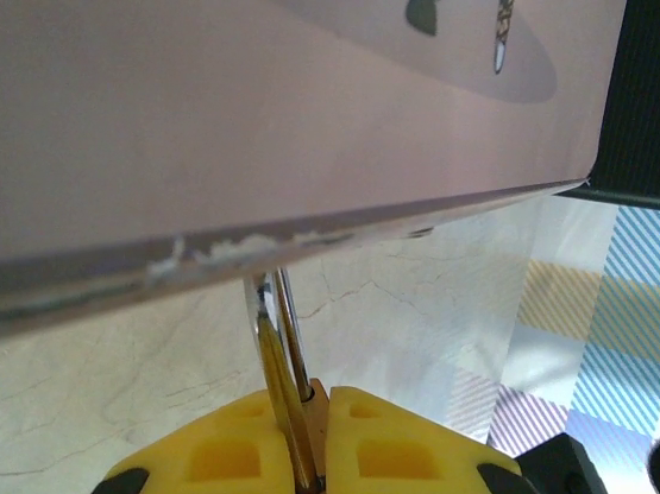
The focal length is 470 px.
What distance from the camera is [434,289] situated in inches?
12.34

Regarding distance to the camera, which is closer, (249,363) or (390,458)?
(390,458)

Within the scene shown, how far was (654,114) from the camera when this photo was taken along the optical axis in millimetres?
386

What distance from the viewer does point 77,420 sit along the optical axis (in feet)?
0.38

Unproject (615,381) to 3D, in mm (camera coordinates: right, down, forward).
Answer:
(346, 164, 581)

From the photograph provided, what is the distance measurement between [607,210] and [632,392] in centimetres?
22.0

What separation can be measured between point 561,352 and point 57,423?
62.5cm

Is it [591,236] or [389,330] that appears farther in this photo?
[591,236]

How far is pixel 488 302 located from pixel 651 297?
0.837 ft

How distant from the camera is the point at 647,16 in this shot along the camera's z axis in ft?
1.24

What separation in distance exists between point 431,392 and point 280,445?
0.31 m

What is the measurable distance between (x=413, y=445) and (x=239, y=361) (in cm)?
10.3

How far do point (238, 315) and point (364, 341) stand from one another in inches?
3.99

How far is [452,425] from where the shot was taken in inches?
17.25

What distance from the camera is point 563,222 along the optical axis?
0.61 metres

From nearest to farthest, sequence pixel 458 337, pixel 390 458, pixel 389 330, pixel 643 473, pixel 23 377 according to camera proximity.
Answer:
1. pixel 390 458
2. pixel 23 377
3. pixel 389 330
4. pixel 458 337
5. pixel 643 473

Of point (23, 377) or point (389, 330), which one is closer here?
point (23, 377)

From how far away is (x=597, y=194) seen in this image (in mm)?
418

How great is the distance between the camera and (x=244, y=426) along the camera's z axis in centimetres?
7.3

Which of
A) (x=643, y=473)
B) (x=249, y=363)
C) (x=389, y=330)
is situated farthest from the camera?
(x=643, y=473)

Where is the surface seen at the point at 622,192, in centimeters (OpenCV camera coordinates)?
(25.0, -4.6, 40.7)

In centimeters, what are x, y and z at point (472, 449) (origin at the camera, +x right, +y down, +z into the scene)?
(2.0, 2.9, 6.7)

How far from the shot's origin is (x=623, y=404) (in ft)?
1.89
